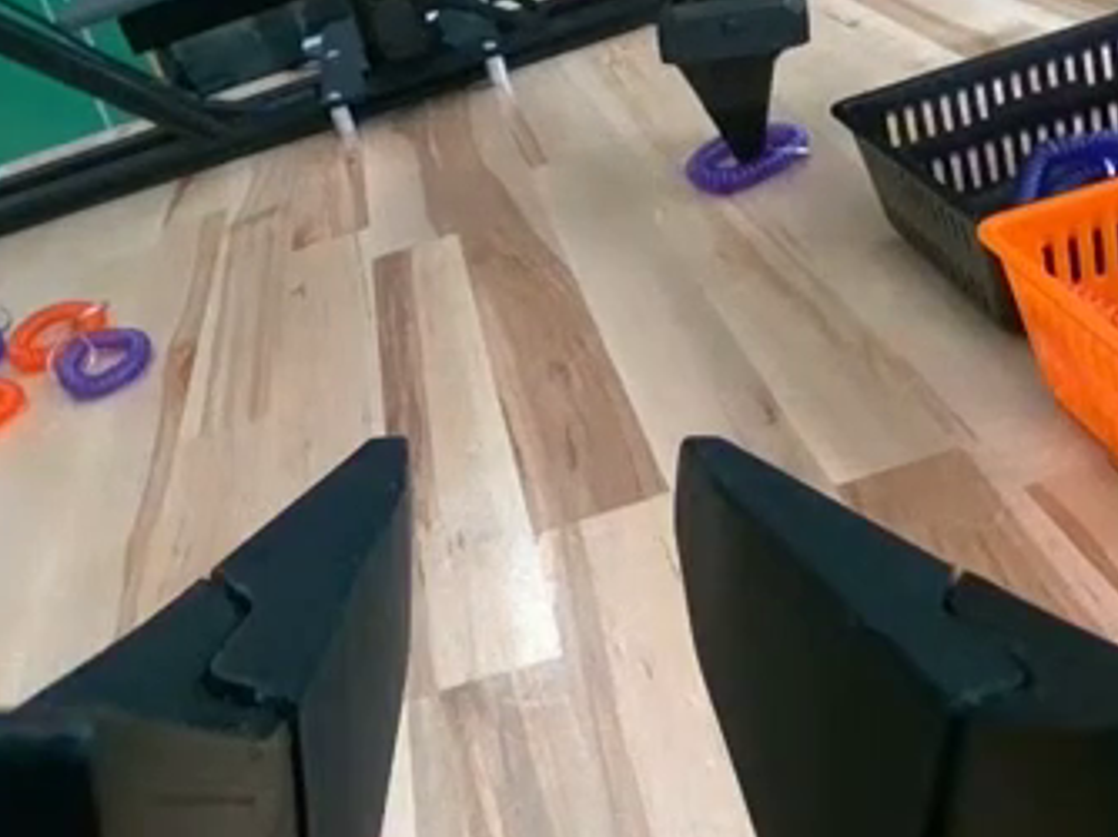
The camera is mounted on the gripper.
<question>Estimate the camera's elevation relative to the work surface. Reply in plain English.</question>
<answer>The camera is 8.9 inches above the work surface.</answer>
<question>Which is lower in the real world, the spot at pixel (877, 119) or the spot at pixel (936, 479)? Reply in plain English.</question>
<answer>The one that's lower is the spot at pixel (936, 479).</answer>
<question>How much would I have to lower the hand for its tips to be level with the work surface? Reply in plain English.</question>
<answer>The tool tip's height over the work surface is 6.2 inches.</answer>
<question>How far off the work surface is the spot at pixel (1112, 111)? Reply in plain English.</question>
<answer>Measured up from the work surface, the spot at pixel (1112, 111) is at 0.8 inches.</answer>
